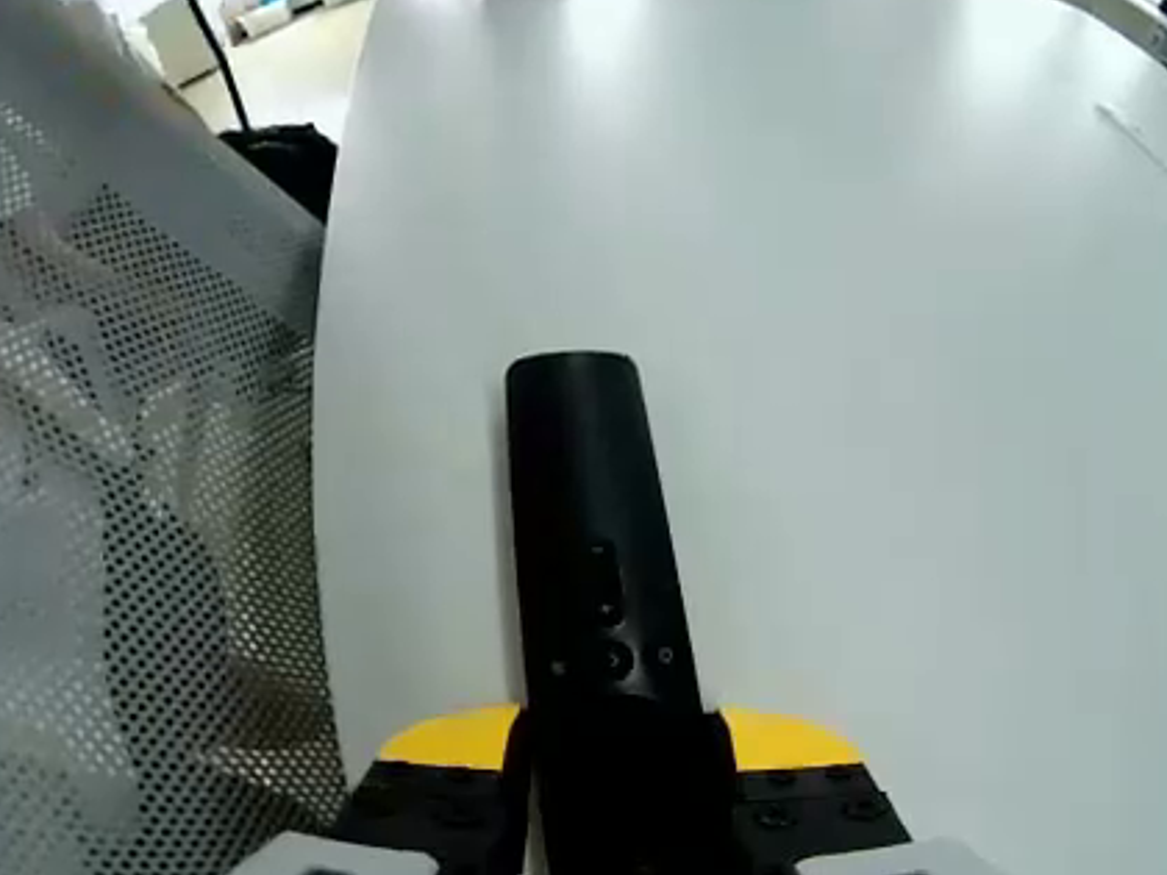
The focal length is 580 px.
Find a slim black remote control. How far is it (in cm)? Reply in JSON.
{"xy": [621, 731], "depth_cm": 10.5}
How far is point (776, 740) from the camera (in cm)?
8.9
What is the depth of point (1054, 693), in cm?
11.5
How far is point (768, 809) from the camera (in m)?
0.071
